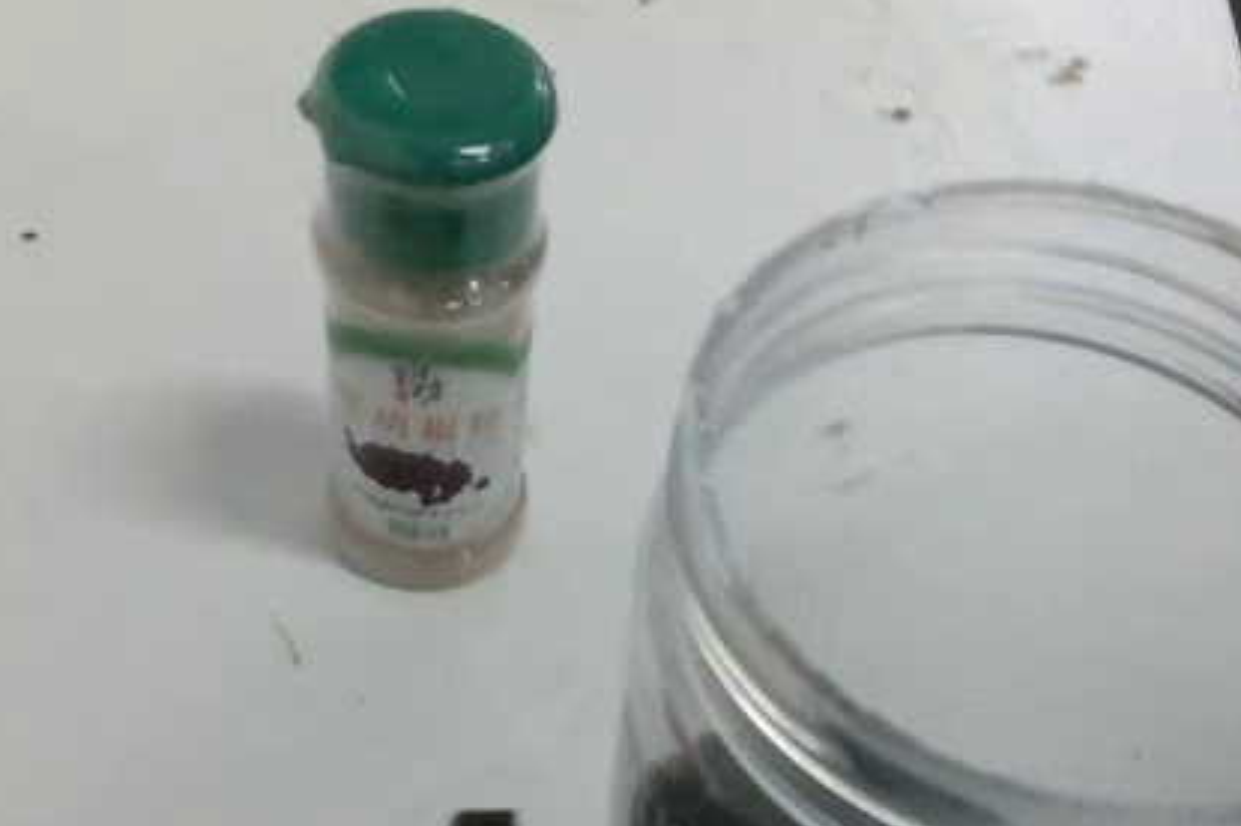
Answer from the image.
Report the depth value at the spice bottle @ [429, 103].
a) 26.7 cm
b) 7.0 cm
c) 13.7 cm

a)

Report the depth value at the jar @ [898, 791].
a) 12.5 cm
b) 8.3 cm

a)

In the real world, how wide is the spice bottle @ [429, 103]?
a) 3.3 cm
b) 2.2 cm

a)

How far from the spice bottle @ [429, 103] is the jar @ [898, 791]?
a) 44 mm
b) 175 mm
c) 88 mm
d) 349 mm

b)

